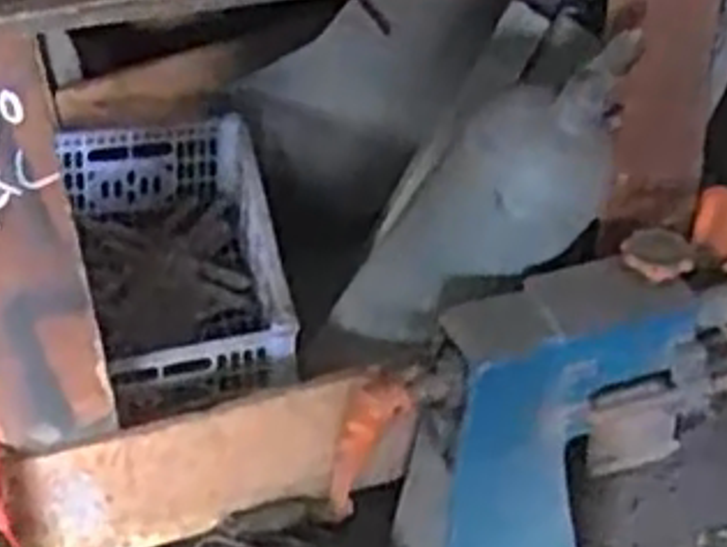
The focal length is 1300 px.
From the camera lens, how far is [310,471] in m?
1.413

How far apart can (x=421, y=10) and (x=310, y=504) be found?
631mm

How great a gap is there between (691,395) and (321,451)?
379mm

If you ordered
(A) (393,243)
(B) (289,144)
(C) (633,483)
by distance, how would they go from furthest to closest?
(B) (289,144) → (C) (633,483) → (A) (393,243)

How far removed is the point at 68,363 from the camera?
1.264m

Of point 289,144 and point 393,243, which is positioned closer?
point 393,243

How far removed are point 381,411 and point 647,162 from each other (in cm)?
39.7

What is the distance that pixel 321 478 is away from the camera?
4.680ft

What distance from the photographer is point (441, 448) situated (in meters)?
1.331

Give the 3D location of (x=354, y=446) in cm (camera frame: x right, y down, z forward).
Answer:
(-1.0, 17.3, 132.4)

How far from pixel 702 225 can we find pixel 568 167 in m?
0.234

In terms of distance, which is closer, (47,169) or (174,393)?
(47,169)

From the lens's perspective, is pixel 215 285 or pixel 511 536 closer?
pixel 511 536

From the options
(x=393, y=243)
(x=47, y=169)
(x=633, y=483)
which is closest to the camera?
(x=47, y=169)

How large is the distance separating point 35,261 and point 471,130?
42.8cm

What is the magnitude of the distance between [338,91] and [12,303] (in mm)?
740

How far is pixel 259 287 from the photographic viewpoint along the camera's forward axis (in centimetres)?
162.1

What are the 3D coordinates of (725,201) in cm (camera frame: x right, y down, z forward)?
(36.4, -7.3, 134.6)

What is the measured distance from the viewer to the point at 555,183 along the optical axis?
3.965ft

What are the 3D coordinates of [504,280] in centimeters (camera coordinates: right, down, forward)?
(13.7, 0.6, 129.7)

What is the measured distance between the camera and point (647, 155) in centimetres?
137.4

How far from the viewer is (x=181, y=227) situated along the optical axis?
5.896ft

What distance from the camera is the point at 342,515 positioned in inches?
58.14
